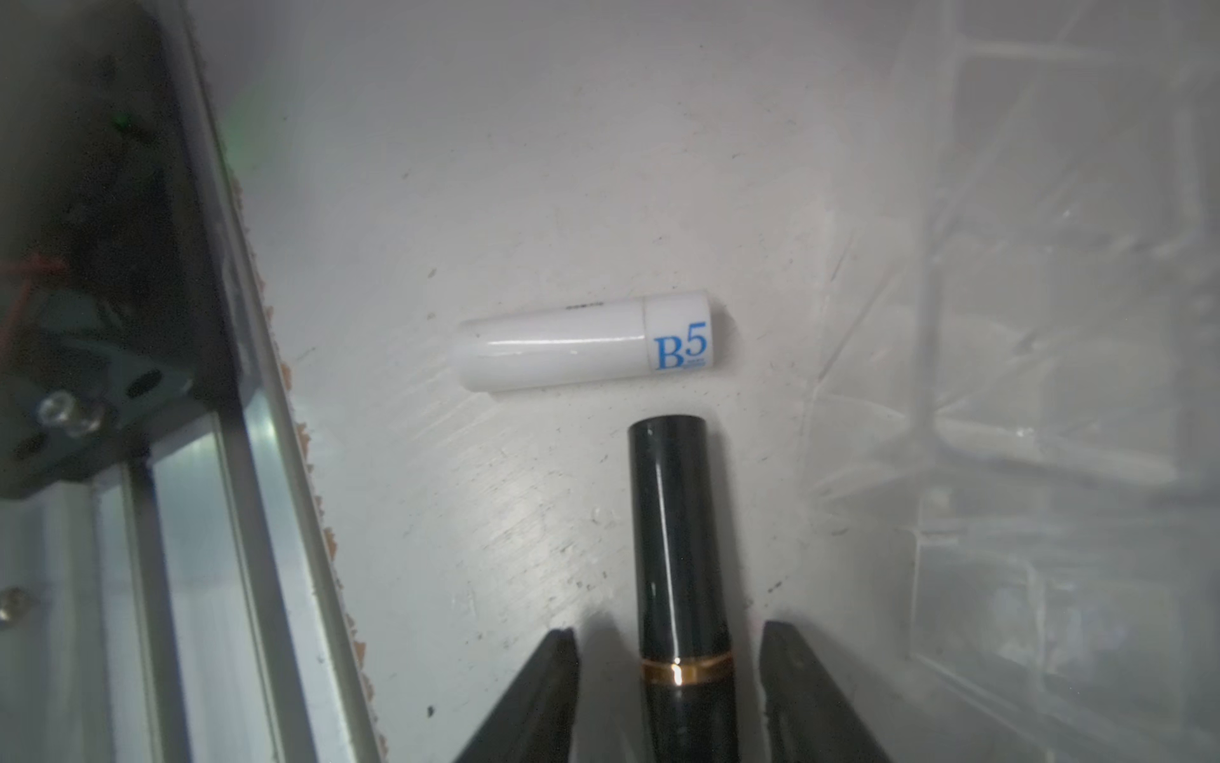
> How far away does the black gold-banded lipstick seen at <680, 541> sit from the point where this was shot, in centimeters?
around 9.1 centimeters
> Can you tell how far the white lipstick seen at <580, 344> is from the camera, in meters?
around 0.108 meters
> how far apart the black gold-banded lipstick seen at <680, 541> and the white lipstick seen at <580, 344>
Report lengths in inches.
around 2.0 inches
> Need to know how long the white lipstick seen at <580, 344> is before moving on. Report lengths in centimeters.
around 6.9 centimeters
